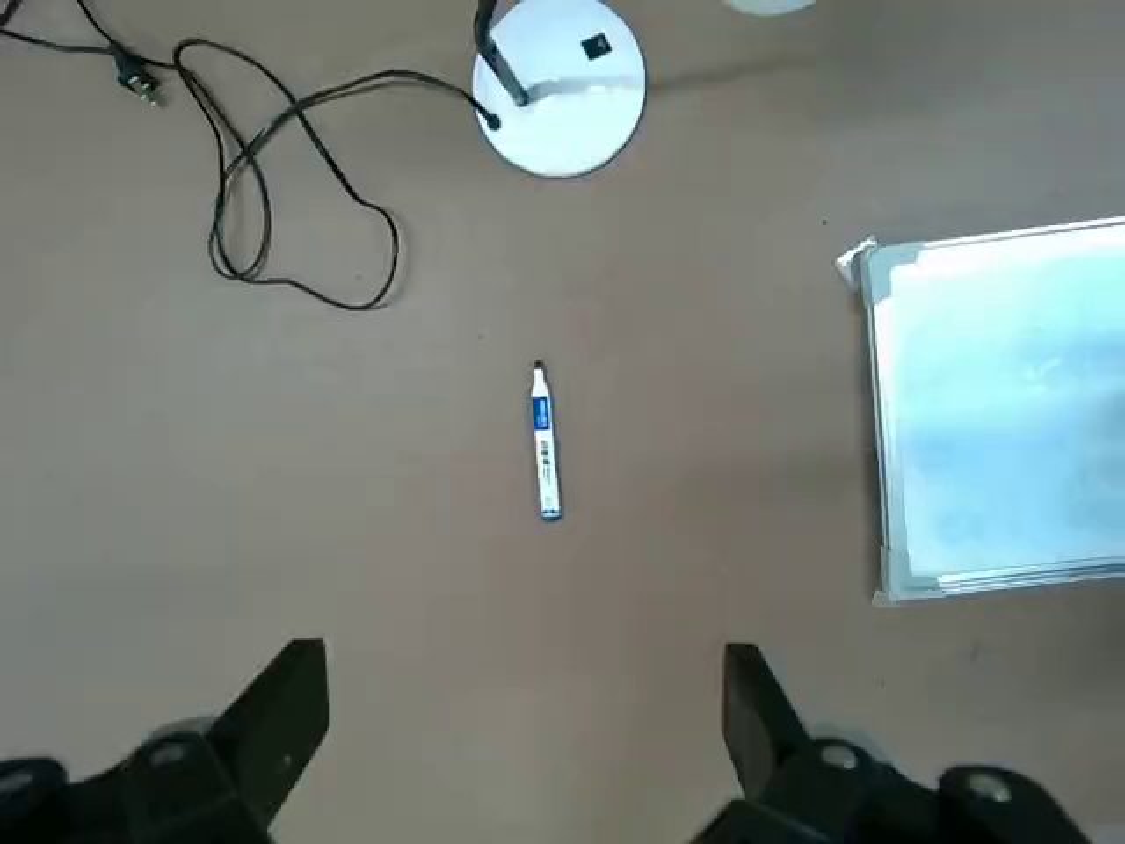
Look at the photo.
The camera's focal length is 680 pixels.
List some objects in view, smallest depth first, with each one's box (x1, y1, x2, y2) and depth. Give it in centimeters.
white desk lamp: [473, 0, 647, 178], 54.2 cm
clear plastic box: [847, 218, 1125, 601], 55.0 cm
black power cord: [0, 0, 499, 311], 57.6 cm
blue and white marker: [531, 360, 562, 520], 58.3 cm

